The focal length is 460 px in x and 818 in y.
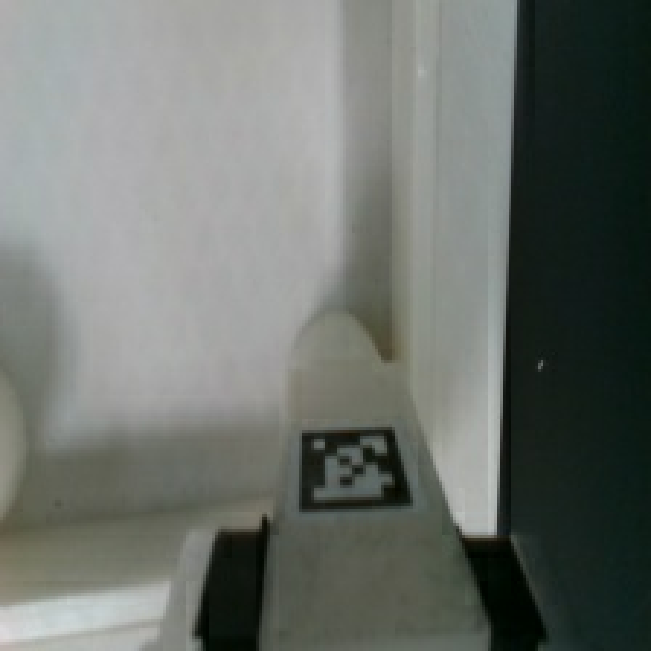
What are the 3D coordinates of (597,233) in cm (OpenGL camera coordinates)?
(9.3, 1.7, -16.0)

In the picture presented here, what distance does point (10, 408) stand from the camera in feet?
0.455

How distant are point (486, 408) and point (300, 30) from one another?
0.270 ft

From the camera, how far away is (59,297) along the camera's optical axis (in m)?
0.138

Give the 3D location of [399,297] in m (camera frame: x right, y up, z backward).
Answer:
(0.021, 0.004, -0.137)

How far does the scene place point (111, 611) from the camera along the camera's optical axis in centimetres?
12.9

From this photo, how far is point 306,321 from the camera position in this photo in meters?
0.148

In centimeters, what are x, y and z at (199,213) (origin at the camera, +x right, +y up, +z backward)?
(-4.0, 1.8, -13.9)

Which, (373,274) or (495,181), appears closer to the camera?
(495,181)

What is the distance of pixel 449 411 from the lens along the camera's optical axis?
131 millimetres

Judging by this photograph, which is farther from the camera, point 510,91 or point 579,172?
point 579,172

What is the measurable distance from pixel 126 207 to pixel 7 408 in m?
0.049

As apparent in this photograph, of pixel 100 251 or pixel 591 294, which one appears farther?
pixel 591 294

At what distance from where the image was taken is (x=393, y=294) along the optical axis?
14.5 cm

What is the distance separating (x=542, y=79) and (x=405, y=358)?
0.071 meters

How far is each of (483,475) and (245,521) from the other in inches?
2.95

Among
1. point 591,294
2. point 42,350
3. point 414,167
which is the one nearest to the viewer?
point 414,167

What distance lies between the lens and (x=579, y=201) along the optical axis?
0.516 ft

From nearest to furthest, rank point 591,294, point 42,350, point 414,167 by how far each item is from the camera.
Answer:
point 414,167, point 42,350, point 591,294

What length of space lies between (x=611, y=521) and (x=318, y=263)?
12.8 centimetres

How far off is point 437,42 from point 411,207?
2.4cm

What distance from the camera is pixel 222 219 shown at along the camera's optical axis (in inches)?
5.52

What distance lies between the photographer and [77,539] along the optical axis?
14.7 centimetres
